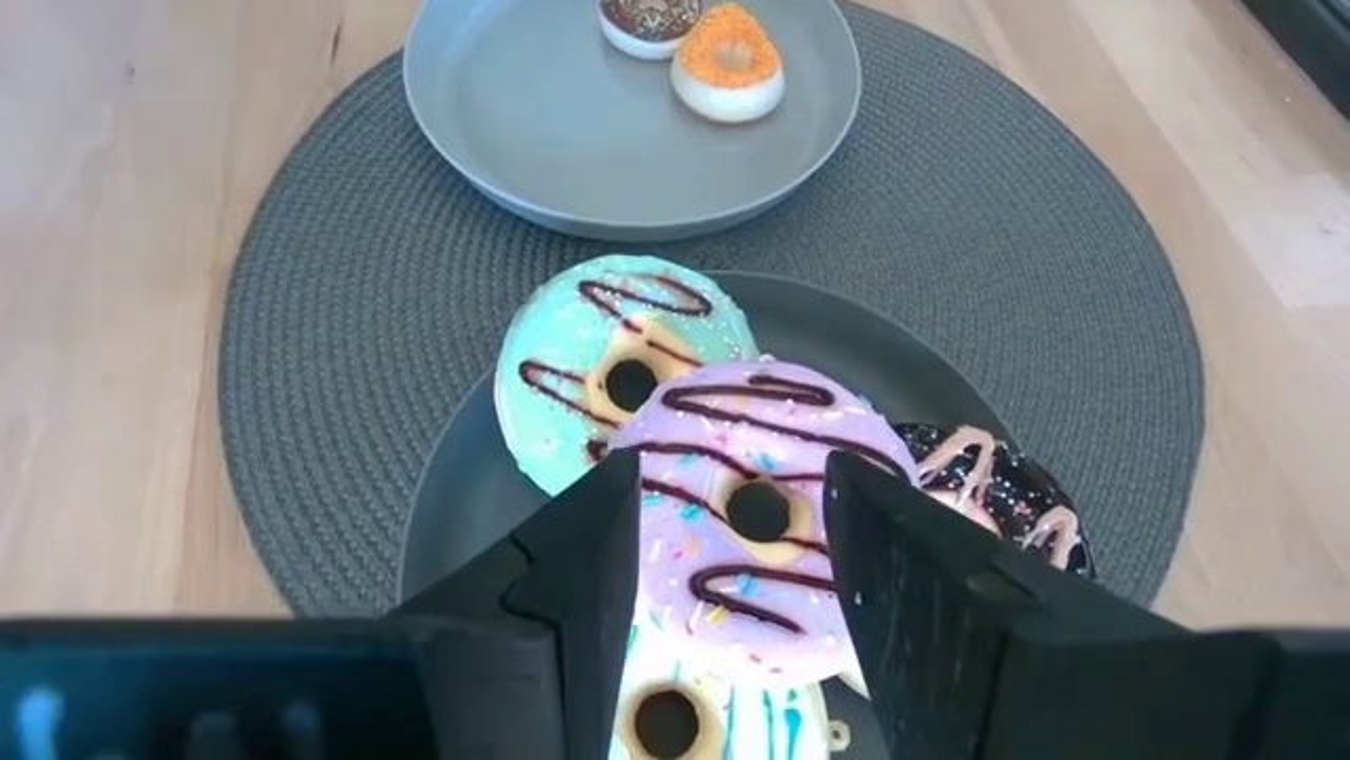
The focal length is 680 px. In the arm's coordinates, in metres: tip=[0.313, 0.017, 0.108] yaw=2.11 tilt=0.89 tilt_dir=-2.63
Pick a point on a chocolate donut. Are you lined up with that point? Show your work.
Chocolate donut: pixel (1003, 497)
Where the gripper would land, going straight down: (716, 577)
Offset right in the image ≈ 0.082 m
Offset up in the image ≈ 0.029 m
Image right, in the arm's axes = (cos(yaw), sin(yaw)) = (cos(2.11), sin(2.11)) = (-0.513, 0.858)
Image up, in the arm's axes = (-sin(yaw), cos(yaw)) = (-0.858, -0.513)
Move = offset right × image right + offset up × image up = 0.082 × (-0.513, 0.858) + 0.029 × (-0.858, -0.513) = (-0.067, 0.055) m
New position = tip + move = (0.313, 0.017) + (-0.067, 0.055) = (0.246, 0.072) m
Distance to move = √((-0.067)² + 0.055²) = 0.087 m
Lined up (within 0.02 m)? 0.087 ≥ 0.02, so no
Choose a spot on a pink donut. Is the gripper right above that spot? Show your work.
Pink donut: pixel (737, 518)
Where the gripper would land, going straight down: (716, 577)
Offset right in the image ≈ 0.006 m
Offset up in the image ≈ 0.015 m
Image right, in the arm's axes = (cos(yaw), sin(yaw)) = (cos(2.11), sin(2.11)) = (-0.513, 0.858)
Image up, in the arm's axes = (-sin(yaw), cos(yaw)) = (-0.858, -0.513)
Move = offset right × image right + offset up × image up = 0.006 × (-0.513, 0.858) + 0.015 × (-0.858, -0.513) = (-0.016, -0.003) m
New position = tip + move = (0.313, 0.017) + (-0.016, -0.003) = (0.297, 0.014) m
Distance to move = √((-0.016)² + (-0.003)²) = 0.016 m
Lined up (within 0.02 m)? 0.016 < 0.02, so yes
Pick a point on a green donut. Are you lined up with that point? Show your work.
Green donut: pixel (612, 362)
Where the gripper would land, going straight down: (716, 577)
Offset right in the image ≈ -0.027 m
Offset up in the image ≈ 0.070 m
Image right, in the arm's axes = (cos(yaw), sin(yaw)) = (cos(2.11), sin(2.11)) = (-0.513, 0.858)
Image up, in the arm's axes = (-sin(yaw), cos(yaw)) = (-0.858, -0.513)
Move = offset right × image right + offset up × image up = -0.027 × (-0.513, 0.858) + 0.070 × (-0.858, -0.513) = (-0.046, -0.059) m
New position = tip + move = (0.313, 0.017) + (-0.046, -0.059) = (0.267, -0.042) m
Distance to move = √((-0.046)² + (-0.059)²) = 0.075 m
Lined up (within 0.02 m)? 0.075 ≥ 0.02, so no
